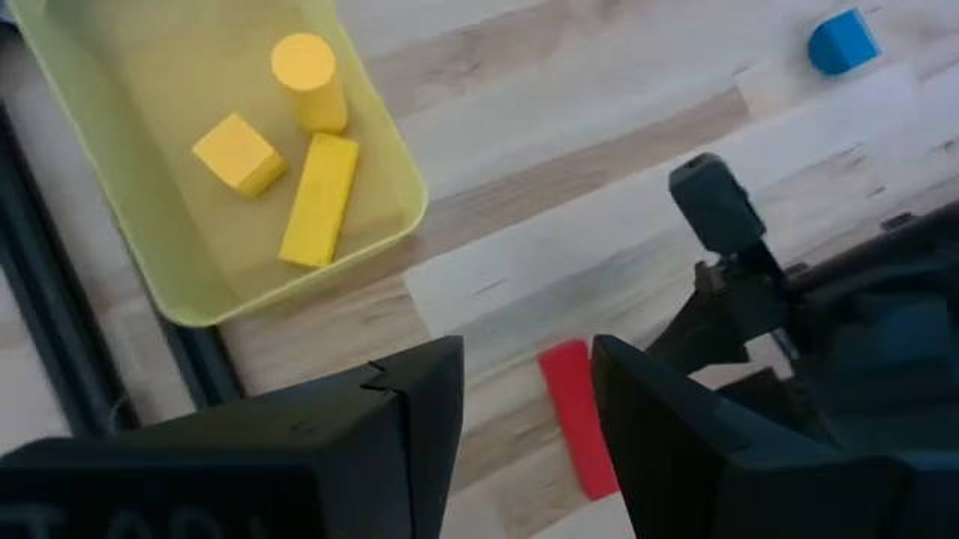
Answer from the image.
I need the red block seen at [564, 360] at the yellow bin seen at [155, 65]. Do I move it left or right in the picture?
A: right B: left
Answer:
B
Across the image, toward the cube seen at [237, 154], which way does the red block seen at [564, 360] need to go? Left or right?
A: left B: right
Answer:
A
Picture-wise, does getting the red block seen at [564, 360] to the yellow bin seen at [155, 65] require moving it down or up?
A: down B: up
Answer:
B
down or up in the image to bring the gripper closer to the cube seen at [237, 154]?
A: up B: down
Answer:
A
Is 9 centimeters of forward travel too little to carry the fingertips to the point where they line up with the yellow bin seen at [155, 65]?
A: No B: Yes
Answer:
B
